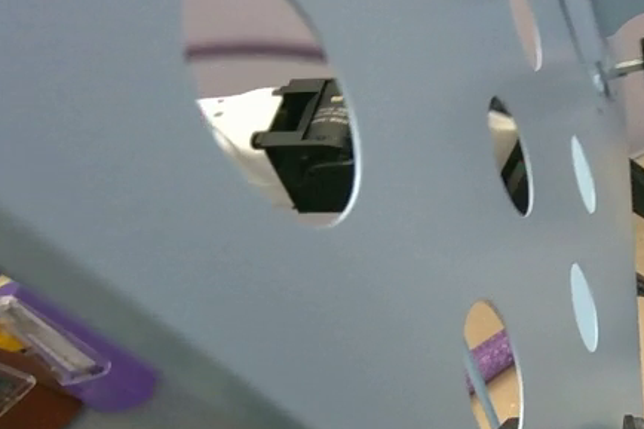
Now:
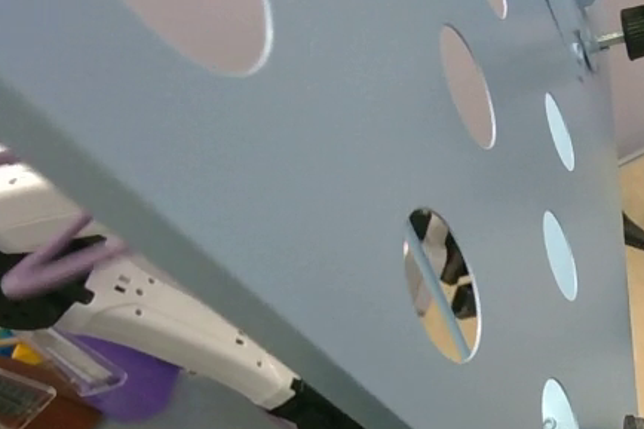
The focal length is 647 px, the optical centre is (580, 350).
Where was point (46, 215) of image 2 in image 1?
hidden
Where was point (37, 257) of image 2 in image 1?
hidden
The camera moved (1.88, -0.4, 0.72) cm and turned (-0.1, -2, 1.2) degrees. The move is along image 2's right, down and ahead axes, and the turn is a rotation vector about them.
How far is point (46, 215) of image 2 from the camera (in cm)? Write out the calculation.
Match in image 1: hidden, so can't triangulate
Depth by eye ≈ 43.6 cm
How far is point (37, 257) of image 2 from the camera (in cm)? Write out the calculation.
Match in image 1: hidden, so can't triangulate
Depth by eye ≈ 46.4 cm
